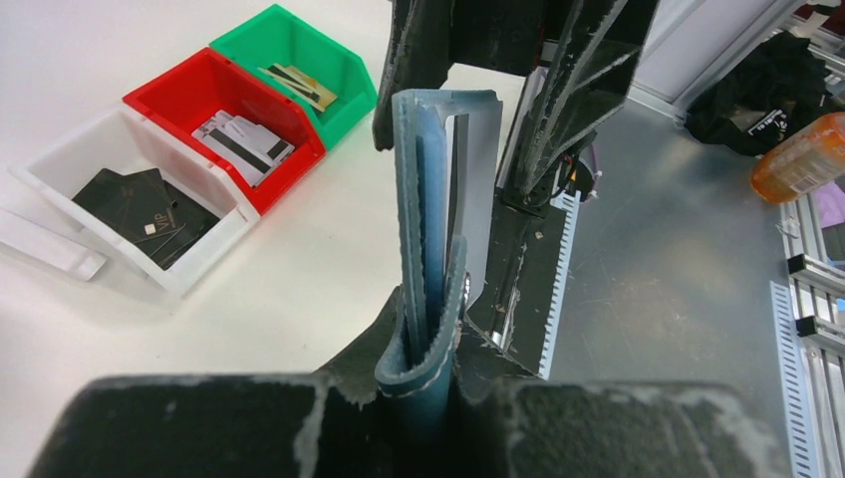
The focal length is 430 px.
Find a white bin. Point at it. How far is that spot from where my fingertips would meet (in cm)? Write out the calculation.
Where the fingertips would meet: at (423, 294), depth ~ 14.9 cm
White bin: at (119, 141), depth ~ 46.5 cm
Forward = object depth - fingertip depth = 46.5 - 14.9 = 31.6 cm
Right of the fingertips ~ -33.6 cm
Down from the fingertips ~ -12.6 cm
Total distance = sqrt(forward**2 + right**2 + down**2) = sqrt(31.6**2 + (-33.6)**2 + (-12.6)**2) = 47.8 cm
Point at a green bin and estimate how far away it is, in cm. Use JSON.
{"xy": [274, 39], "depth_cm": 58.3}
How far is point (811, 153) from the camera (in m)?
0.677
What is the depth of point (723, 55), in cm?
72.8
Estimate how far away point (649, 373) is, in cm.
54.3
